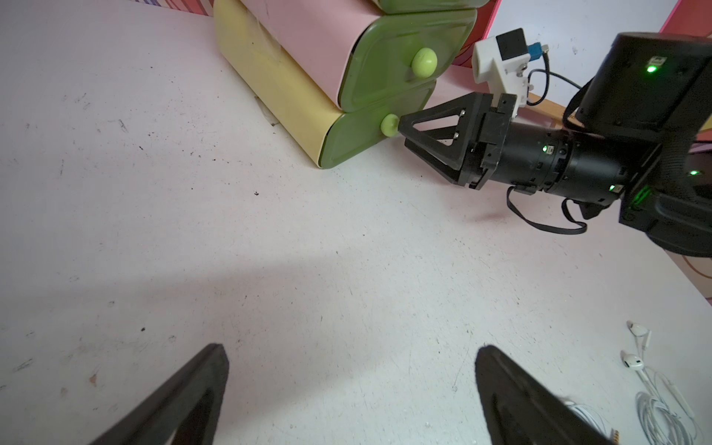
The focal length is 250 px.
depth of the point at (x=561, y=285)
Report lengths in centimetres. ~32.4 cm
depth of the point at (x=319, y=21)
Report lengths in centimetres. ~17.9 cm
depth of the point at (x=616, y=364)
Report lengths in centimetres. ~28.9 cm
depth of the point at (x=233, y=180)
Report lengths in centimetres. ~24.0 cm
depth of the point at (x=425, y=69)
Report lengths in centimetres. ~23.6 cm
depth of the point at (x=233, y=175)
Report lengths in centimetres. ~24.3 cm
